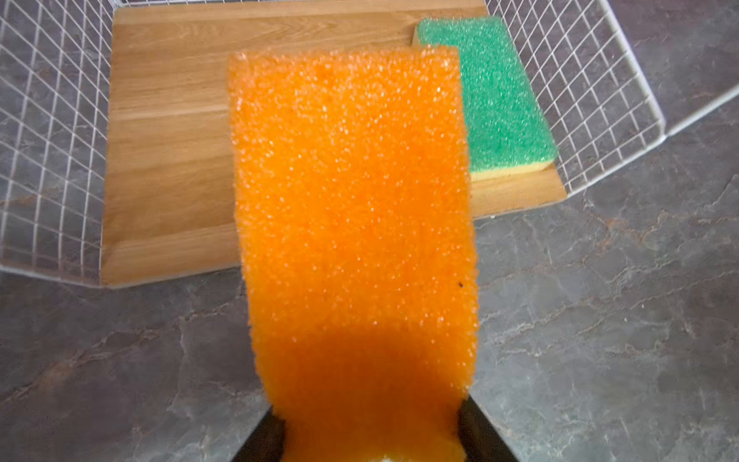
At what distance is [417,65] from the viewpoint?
8.5cm

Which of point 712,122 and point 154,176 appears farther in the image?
point 712,122

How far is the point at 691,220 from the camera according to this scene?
0.735 feet

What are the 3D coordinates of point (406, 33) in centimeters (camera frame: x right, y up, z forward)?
(3.0, 14.8, 23.1)

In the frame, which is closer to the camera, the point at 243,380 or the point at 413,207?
the point at 413,207

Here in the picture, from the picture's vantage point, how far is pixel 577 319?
190mm

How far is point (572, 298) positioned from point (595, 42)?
149mm

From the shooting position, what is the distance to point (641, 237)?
215mm

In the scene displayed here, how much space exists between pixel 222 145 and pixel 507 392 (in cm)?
22.8

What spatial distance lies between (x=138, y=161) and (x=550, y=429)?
0.29m

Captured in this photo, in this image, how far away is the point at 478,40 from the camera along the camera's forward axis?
20.9 cm

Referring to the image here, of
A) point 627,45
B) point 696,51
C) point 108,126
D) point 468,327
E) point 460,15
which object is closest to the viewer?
point 468,327

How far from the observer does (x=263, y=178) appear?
76 millimetres

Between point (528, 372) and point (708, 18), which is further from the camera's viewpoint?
point (708, 18)

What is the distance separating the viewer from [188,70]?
0.649 ft

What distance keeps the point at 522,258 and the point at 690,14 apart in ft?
1.12

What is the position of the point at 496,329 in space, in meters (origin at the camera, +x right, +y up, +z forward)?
(0.082, -0.060, 0.182)

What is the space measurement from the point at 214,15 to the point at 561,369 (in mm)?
333

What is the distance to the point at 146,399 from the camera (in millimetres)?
152

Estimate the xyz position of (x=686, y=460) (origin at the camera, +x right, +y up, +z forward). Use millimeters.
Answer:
(196, -133, 171)

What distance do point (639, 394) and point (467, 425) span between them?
0.624 ft

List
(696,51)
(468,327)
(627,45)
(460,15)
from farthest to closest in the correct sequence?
(696,51)
(460,15)
(627,45)
(468,327)

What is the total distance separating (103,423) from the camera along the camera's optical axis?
147 millimetres
